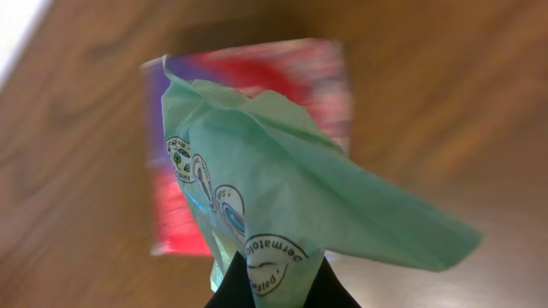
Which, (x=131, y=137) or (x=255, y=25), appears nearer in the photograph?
(x=255, y=25)

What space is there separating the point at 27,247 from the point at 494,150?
1.440ft

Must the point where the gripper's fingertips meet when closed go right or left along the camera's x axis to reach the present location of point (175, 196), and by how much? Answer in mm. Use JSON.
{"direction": "left", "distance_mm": 61}

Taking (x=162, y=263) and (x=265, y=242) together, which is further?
(x=162, y=263)

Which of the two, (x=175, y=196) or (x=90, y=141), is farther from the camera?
(x=90, y=141)

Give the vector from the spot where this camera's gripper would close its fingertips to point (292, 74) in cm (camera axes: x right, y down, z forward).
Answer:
(1.2, -7.8, 5.8)

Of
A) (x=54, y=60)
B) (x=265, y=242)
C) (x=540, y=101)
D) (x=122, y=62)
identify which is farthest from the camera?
(x=54, y=60)

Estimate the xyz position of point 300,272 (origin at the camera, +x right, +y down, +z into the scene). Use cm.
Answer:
(0.7, 2.9, 6.7)

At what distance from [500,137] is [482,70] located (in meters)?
0.044

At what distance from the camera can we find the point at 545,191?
0.562 ft

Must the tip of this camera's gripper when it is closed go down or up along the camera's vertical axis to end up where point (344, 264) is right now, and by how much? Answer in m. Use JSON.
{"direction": "down", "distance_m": 0.050}

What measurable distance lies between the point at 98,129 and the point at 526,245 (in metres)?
0.348

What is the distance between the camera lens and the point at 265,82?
0.154 meters

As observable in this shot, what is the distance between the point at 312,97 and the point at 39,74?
288 millimetres

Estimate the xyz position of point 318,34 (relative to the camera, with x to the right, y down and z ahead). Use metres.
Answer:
(0.034, -0.086, 0.201)

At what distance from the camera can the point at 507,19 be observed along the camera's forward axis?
17.0 cm

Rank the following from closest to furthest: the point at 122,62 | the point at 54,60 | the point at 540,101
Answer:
the point at 540,101 → the point at 122,62 → the point at 54,60

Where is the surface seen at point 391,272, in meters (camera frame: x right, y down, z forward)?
(0.087, 0.087, 0.200)

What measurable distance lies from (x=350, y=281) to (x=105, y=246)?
0.756 ft

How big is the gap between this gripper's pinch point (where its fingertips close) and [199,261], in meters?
0.172

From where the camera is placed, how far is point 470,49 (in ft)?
0.577

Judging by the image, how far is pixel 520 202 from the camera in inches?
6.89

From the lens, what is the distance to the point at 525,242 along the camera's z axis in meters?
0.176

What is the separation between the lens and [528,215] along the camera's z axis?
0.572ft

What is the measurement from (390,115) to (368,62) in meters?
0.039

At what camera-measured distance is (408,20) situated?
184mm

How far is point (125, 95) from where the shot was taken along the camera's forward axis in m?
0.250
